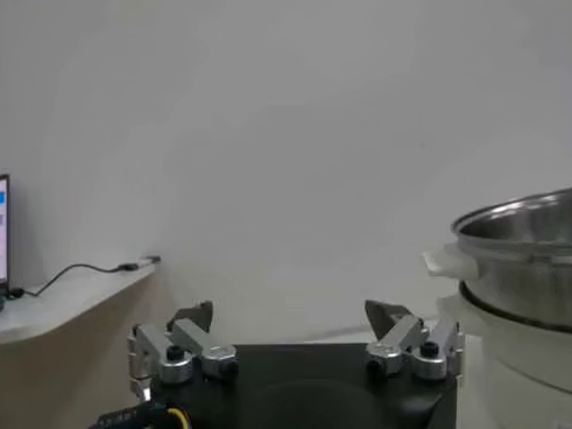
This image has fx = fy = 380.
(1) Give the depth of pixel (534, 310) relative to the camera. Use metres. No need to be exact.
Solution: 0.32 metres.
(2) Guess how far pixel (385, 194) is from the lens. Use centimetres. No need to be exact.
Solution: 72 centimetres.
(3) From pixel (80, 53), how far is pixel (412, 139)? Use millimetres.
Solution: 663 millimetres.
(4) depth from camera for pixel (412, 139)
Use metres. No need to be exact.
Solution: 0.70 metres.
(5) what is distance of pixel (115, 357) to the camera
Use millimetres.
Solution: 799 millimetres.
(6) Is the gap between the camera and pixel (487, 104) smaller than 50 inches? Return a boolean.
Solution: True
